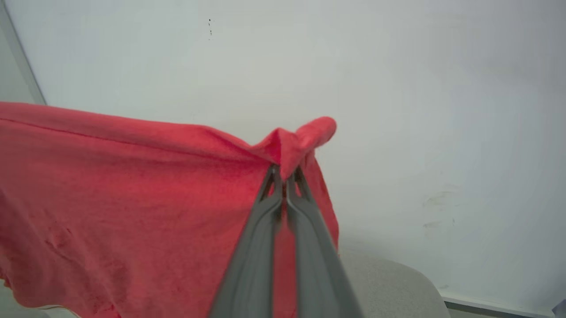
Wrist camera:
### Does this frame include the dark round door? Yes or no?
No.

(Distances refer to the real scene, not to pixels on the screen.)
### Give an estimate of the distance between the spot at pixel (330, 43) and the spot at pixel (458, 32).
261 mm.

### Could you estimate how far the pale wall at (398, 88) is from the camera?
496 mm.

